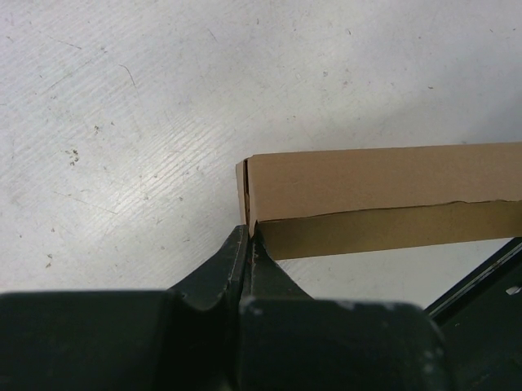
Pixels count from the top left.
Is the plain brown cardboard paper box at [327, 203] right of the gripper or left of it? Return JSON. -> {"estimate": "right"}
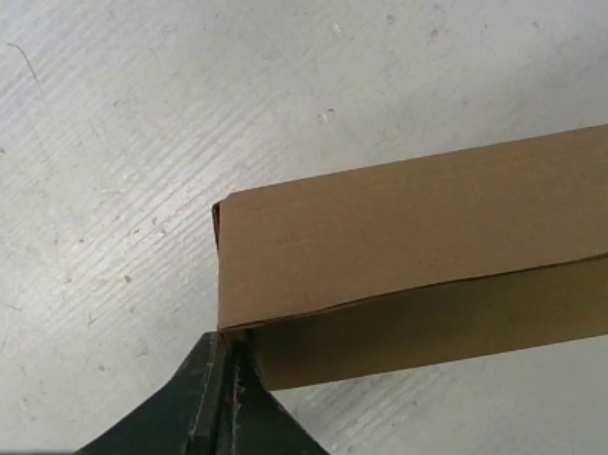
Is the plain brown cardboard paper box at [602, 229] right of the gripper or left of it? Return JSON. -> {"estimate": "right"}
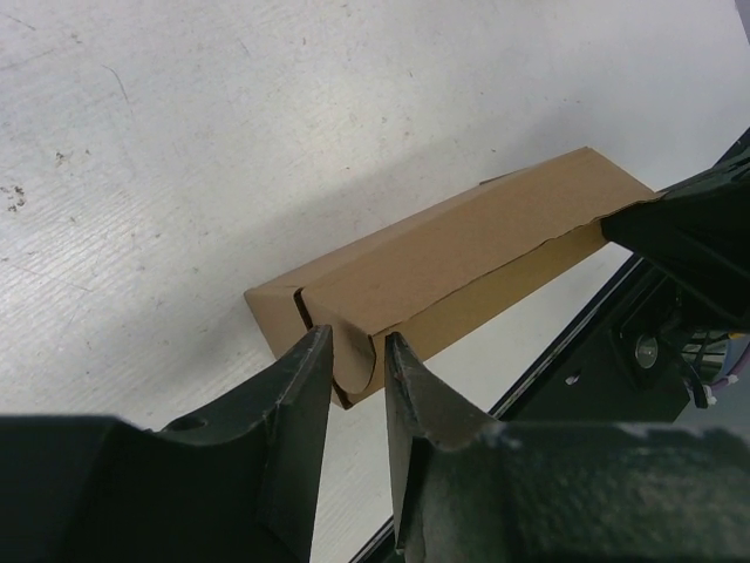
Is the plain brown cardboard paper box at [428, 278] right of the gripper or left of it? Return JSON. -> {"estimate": "right"}
